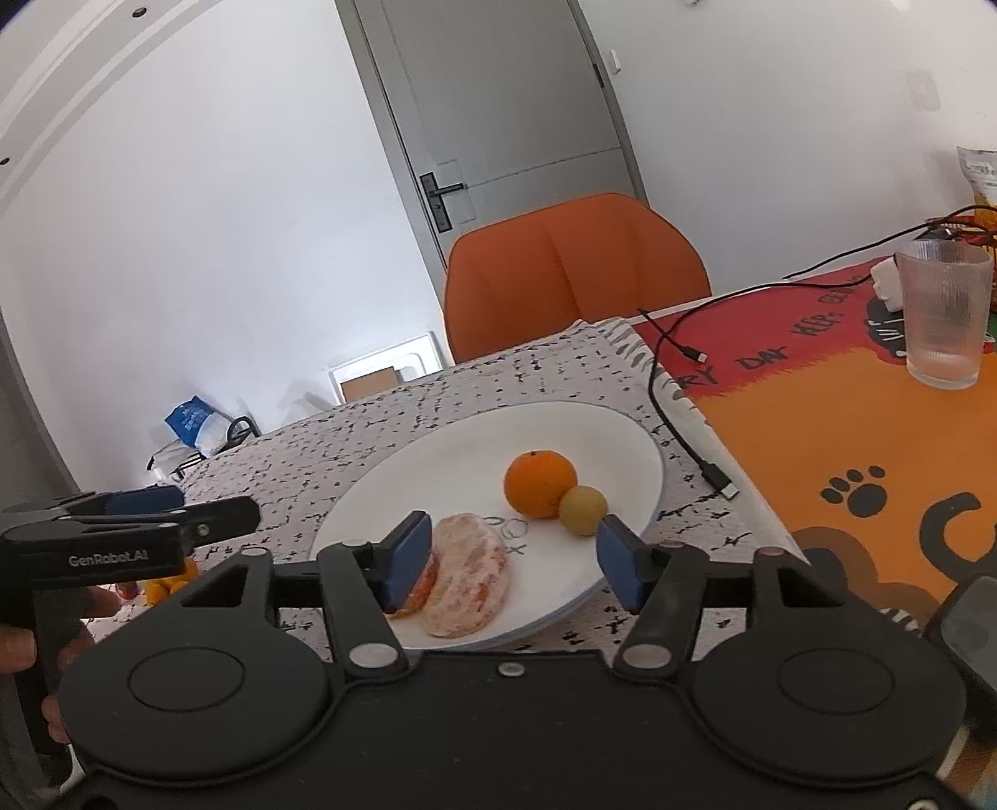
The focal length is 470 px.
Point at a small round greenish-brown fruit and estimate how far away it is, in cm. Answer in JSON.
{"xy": [583, 508], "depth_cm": 23.5}
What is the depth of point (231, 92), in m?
1.305
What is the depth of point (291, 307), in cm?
171.5
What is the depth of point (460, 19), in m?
1.286
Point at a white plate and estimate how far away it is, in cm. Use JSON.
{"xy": [630, 437], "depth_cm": 26.0}
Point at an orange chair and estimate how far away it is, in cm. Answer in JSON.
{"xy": [574, 275], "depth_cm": 82.8}
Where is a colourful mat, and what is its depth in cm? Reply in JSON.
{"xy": [873, 424], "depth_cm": 24.2}
